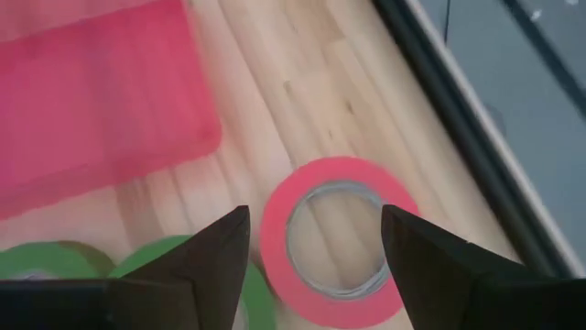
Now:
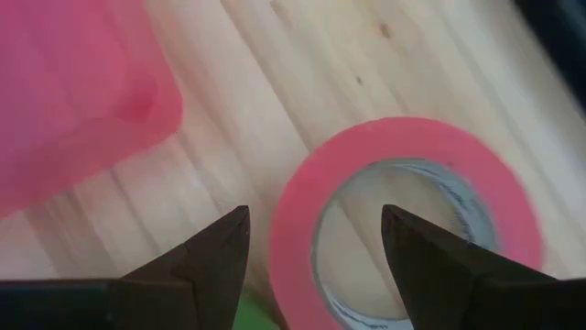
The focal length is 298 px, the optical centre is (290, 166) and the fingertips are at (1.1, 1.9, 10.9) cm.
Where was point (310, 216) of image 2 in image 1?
[286, 209]
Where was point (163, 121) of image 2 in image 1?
[208, 143]
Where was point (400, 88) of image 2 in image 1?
[354, 141]
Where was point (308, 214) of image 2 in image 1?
[285, 208]
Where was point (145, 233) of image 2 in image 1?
[186, 214]
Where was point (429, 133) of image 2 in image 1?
[365, 168]
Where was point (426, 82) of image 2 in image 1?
[371, 140]
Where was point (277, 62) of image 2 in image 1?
[283, 118]
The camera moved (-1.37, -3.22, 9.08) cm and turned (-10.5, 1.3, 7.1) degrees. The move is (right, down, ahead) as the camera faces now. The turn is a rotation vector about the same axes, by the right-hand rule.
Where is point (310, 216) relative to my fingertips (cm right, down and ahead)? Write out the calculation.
In image 1: (286, 209)
Lens distortion: small
Corrected for the turn = (286, 209) rotated by (10.5, -1.3, -7.1) degrees = (281, 155)
Disparity in y = 155 - 216 = -61 px
Pixels from centre = 155 - 166 = -11 px
Depth = (focal length × move down - pixels from centre × move ahead) / disparity = (298 × (-3.22) - (-11) × 9.08) / (-61) = (-959.56 - (-99.88)) / (-61) = -859.68 / (-61) = 14.1 cm
Right of the camera = (x - centre x) × depth / focal length = (310 - 290) × 14.1 / 298 = 0.9 cm
Down from the camera = (y - centre y) × depth / focal length = (216 - 166) × 14.1 / 298 = 2.4 cm
Offset = (right, down, depth) - fingertips = (0.9, 2.4, 14.1) - (1.1, 1.9, 10.9) = (-0.2, 0.5, 3.2) cm
Between the fingers? no
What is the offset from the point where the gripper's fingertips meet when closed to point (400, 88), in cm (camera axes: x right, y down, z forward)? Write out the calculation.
In image 1: (354, 141)
Lens distortion: small
Corrected for the turn = (354, 141) rotated by (10.5, -1.3, -7.1) degrees = (342, 77)
Disparity in x = 342 - 400 = -58 px
Pixels from centre = 342 - 290 = 52 px
Depth = (focal length × move right - pixels from centre × move ahead) / disparity = (298 × (-1.37) - 52 × 9.08) / (-58) = (-408.26 - 472.16) / (-58) = -880.42 / (-58) = 15.2 cm
Right of the camera = (x - centre x) × depth / focal length = (400 - 290) × 15.2 / 298 = 5.6 cm
Down from the camera = (y - centre y) × depth / focal length = (88 - 166) × 15.2 / 298 = -4.0 cm
Offset = (right, down, depth) - fingertips = (5.6, -4.0, 15.2) - (1.1, 1.9, 10.9) = (4.5, -5.9, 4.3) cm
Between the fingers? no
